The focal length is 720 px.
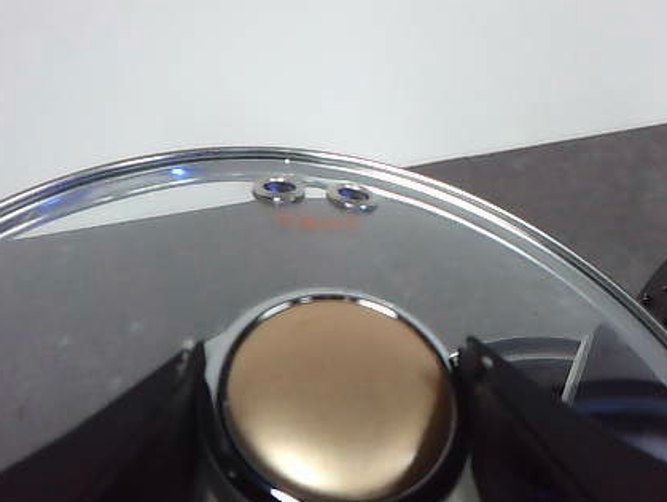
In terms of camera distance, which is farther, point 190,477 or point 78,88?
point 78,88

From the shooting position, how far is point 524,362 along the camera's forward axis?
0.613 feet

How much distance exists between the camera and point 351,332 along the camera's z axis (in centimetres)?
12.3

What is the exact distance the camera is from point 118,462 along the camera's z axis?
3.59 inches

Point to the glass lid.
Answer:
(53, 297)

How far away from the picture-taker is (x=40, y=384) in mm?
176

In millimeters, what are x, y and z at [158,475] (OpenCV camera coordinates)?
(-25, 32, 105)

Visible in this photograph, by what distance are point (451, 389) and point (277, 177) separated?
10.6 cm

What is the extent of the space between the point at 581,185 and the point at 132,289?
0.746 metres

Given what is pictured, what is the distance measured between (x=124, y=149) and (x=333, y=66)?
0.842 feet

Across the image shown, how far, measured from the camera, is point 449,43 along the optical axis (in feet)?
2.678

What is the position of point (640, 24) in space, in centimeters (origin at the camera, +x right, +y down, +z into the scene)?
(36.1, -26.6, 84.1)

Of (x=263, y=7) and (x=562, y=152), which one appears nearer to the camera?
(x=263, y=7)

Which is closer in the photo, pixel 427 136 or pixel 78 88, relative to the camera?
pixel 78 88

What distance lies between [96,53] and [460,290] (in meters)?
0.656

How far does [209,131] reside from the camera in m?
0.833

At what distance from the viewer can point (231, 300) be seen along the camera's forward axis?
0.628ft

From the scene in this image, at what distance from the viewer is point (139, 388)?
4.38 inches
